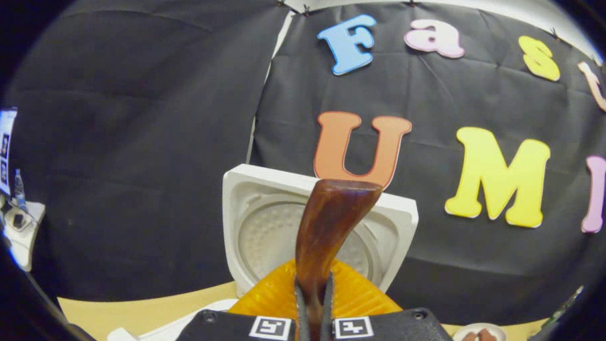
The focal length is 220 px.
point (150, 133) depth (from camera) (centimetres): 55.7
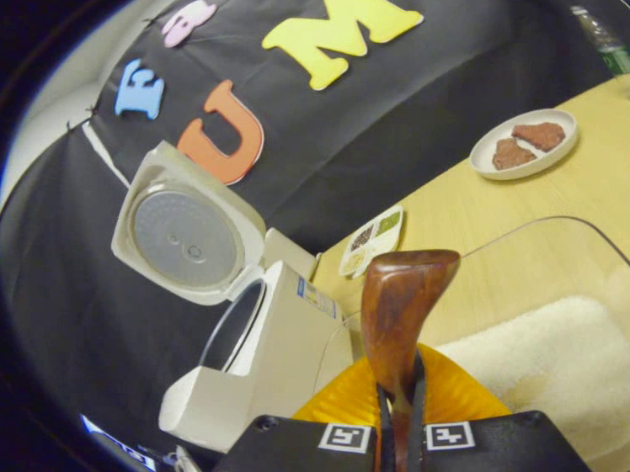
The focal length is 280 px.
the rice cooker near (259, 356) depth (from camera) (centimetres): 19.5
